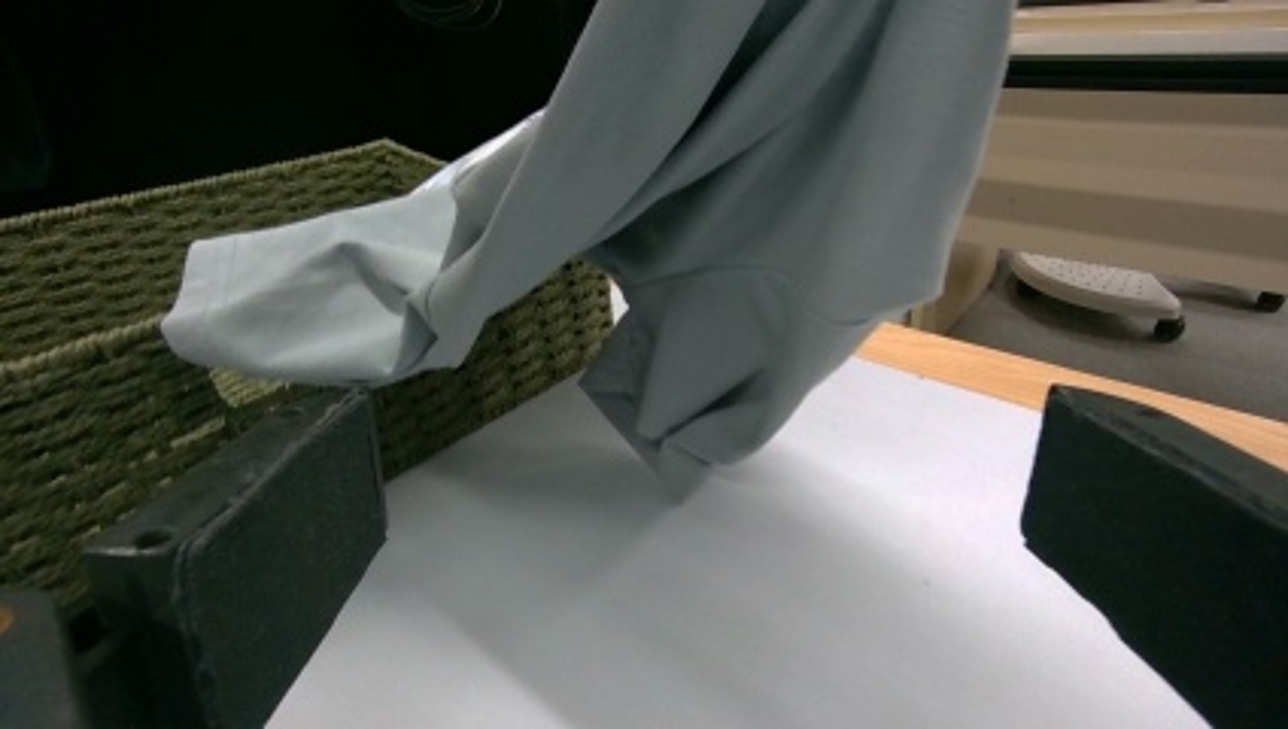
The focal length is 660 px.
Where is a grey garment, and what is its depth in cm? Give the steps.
Location: (745, 162)
Edges: (198, 243), (949, 243)
Span in pixels = 949 - 198 = 751 px
Actual span: about 29.4 cm
Depth = focal length * actual span / span in pixels = 660 * 29.4 / 751 = 25.8 cm
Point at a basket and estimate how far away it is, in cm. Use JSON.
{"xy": [119, 414], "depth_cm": 25.0}
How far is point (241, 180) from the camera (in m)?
0.476
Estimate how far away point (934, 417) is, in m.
0.359
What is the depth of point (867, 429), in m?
0.354
